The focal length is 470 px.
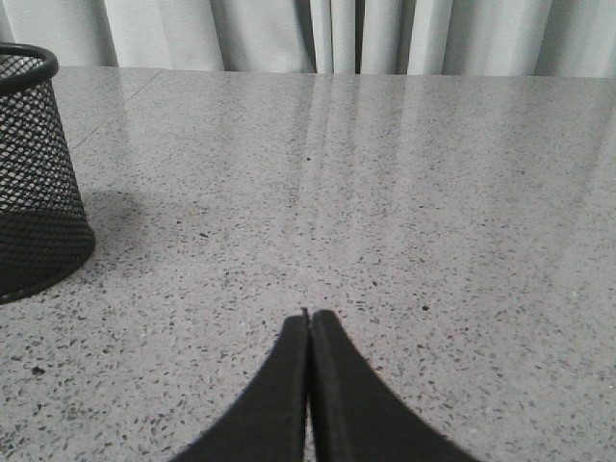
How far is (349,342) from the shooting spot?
96 millimetres

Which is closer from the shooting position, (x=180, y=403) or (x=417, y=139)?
(x=180, y=403)

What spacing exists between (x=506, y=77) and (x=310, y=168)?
351 millimetres

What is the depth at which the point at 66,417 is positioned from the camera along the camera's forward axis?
0.549 feet

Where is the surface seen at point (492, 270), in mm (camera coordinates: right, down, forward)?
(93, 26, 245)

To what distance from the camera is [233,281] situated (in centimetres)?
23.4

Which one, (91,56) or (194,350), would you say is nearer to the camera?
(194,350)

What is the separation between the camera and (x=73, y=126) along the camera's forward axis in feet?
1.342

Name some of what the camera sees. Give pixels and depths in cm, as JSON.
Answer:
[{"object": "bucket", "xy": [33, 168], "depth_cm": 20.8}]

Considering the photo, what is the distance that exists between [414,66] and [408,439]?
0.594 meters

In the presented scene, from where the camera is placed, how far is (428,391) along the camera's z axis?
0.180m

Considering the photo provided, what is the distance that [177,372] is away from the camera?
0.608 feet

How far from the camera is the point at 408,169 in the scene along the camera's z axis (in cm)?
34.8

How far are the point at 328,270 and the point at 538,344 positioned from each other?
100 millimetres

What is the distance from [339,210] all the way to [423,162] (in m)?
0.102

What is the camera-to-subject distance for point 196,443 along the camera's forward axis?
0.215ft

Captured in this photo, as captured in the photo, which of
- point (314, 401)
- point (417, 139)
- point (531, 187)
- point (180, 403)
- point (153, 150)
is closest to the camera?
point (314, 401)

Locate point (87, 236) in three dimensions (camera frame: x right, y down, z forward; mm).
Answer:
(-119, 8, 251)
